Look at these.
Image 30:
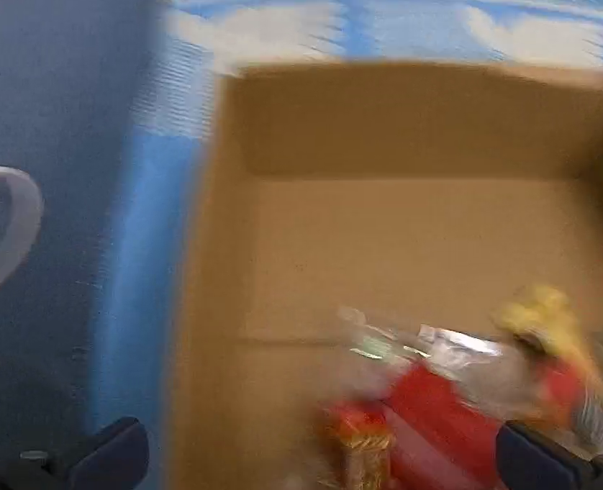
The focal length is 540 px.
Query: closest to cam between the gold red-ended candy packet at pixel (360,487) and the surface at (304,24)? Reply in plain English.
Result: I'd say the gold red-ended candy packet at pixel (360,487).
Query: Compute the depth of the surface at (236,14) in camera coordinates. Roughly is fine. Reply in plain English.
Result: That's 51 centimetres.
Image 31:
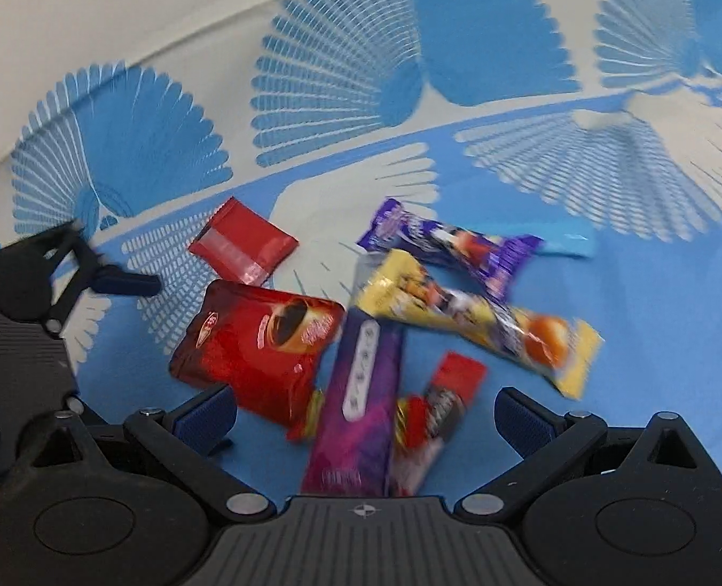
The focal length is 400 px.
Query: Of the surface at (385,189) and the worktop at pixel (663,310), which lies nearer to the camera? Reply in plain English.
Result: The worktop at pixel (663,310) is the nearer one.
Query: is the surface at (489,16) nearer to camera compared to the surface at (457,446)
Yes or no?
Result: no
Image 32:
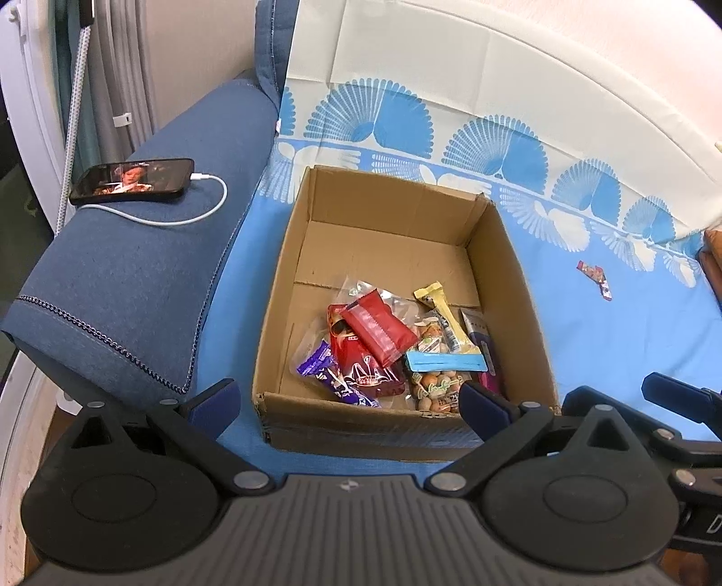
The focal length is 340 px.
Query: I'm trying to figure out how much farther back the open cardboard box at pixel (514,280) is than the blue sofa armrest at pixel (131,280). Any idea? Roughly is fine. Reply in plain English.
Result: The open cardboard box at pixel (514,280) is 11 centimetres farther back.
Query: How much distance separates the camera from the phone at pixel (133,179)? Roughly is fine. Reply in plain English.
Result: The depth is 32 centimetres.
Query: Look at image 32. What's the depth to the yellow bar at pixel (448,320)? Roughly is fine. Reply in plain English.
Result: It's roughly 41 centimetres from the lens.
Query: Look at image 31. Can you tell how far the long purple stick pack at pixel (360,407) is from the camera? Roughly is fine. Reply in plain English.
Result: I'd say 18 centimetres.
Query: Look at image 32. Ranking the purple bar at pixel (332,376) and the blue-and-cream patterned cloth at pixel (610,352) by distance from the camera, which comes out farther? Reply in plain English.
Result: That's the blue-and-cream patterned cloth.
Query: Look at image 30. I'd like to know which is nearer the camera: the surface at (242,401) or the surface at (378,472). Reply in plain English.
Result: Pretty sure it's the surface at (378,472).
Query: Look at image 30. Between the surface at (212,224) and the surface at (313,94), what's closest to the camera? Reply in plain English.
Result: The surface at (212,224), it seems.
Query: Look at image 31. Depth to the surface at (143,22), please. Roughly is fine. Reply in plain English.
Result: The depth is 23 centimetres.
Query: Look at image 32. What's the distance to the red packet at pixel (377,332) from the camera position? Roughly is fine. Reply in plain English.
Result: The depth is 37 centimetres.
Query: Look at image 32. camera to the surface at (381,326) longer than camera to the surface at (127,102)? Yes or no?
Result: no
